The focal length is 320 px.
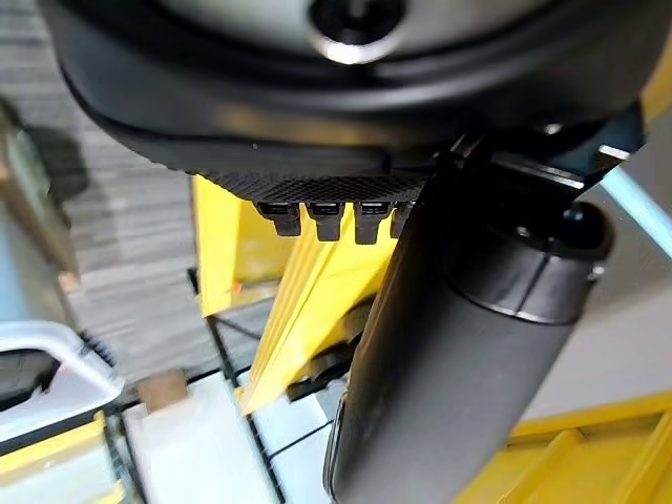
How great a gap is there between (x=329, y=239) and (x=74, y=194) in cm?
95.6

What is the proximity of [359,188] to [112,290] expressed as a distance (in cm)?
141.5

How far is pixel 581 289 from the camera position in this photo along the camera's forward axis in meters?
0.05

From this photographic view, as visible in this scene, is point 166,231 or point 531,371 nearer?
point 531,371

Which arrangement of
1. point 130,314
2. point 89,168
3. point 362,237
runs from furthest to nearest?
point 130,314
point 89,168
point 362,237

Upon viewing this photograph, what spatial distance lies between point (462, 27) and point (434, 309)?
44 millimetres

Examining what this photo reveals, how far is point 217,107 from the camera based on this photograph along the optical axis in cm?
5.2

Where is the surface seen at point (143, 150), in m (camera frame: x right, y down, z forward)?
(-0.040, -0.022, 0.060)

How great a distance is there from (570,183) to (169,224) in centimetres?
117.3

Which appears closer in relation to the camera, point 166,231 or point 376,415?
point 376,415

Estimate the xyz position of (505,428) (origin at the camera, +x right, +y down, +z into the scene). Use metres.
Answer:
(0.032, 0.035, 0.068)

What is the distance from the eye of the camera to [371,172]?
68mm

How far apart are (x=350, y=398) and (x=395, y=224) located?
0.09m

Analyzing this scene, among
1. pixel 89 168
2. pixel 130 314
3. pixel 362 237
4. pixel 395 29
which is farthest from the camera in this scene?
pixel 130 314

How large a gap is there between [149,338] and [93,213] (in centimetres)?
96.2

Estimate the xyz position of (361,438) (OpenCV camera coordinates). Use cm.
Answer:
(0.2, 4.5, 8.4)

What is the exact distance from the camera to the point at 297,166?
64 millimetres

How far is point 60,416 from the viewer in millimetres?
659

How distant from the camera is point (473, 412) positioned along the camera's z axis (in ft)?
0.22

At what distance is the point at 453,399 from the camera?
66 mm

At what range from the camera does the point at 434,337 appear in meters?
0.06

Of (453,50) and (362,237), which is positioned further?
(362,237)

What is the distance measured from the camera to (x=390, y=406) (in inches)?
2.94
